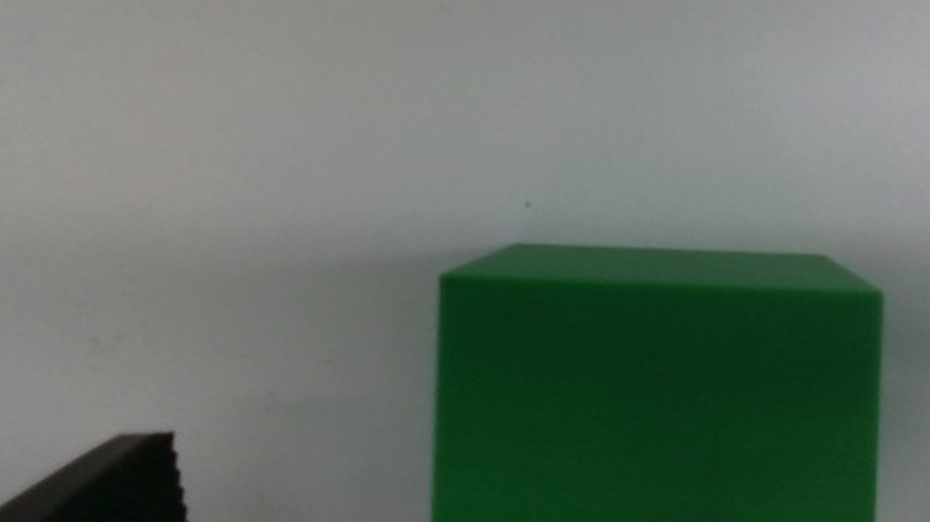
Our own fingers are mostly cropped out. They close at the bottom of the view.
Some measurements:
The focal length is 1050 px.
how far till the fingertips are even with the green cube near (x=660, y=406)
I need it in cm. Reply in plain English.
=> The axial distance from the jaws to the green cube near (x=660, y=406) is 0.8 centimeters.
